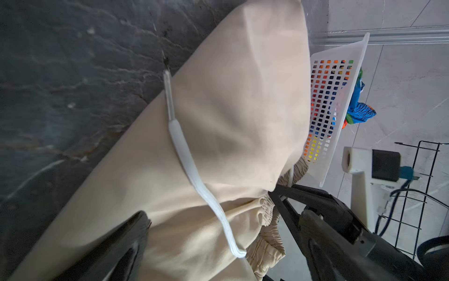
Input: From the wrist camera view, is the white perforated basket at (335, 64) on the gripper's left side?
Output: Nope.
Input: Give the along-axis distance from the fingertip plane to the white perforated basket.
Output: 12.2 in forward.
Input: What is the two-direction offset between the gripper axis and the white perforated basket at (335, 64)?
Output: 9.9 in right / 2.4 in up.
